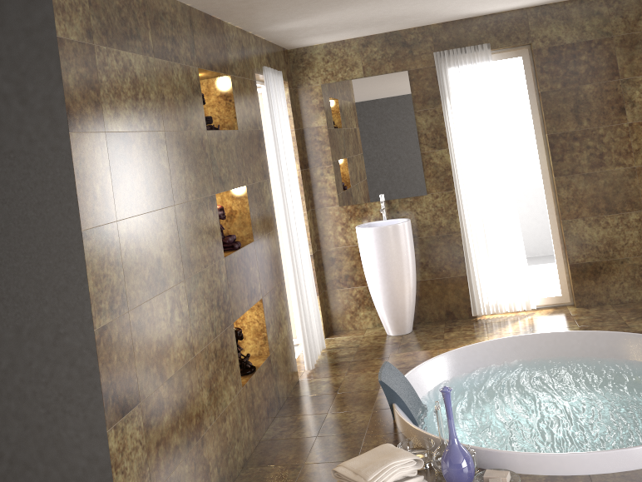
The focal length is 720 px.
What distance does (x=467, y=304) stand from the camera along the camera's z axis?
6.25 m

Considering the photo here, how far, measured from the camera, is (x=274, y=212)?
17.0 feet

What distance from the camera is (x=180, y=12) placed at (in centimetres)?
375

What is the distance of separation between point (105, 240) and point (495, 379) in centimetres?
267

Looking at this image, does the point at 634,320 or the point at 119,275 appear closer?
the point at 119,275

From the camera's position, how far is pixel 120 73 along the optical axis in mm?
3004

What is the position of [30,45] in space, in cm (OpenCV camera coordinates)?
(-107, -71, 256)

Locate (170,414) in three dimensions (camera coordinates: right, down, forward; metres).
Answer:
(-0.64, 0.72, 3.24)

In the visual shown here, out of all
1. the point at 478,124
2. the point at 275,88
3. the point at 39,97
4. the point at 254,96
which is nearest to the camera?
the point at 39,97

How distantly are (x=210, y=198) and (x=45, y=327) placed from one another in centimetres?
141

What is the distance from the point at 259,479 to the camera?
3896 mm

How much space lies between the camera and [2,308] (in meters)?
2.73

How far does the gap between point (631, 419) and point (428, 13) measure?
3134mm

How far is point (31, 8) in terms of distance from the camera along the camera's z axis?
254cm

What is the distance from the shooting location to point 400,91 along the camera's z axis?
6063mm

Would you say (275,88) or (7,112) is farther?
(275,88)

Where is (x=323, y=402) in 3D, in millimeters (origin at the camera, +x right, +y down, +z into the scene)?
(18, 996, 4828)

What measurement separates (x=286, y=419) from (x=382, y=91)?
9.34 feet

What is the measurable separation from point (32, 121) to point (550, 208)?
4.59 meters

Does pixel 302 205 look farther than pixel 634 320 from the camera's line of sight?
Yes

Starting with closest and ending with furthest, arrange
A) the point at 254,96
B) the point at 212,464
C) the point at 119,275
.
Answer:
the point at 119,275 < the point at 212,464 < the point at 254,96

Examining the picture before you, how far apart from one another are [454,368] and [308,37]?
277 centimetres

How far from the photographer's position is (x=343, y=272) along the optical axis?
6.41 metres
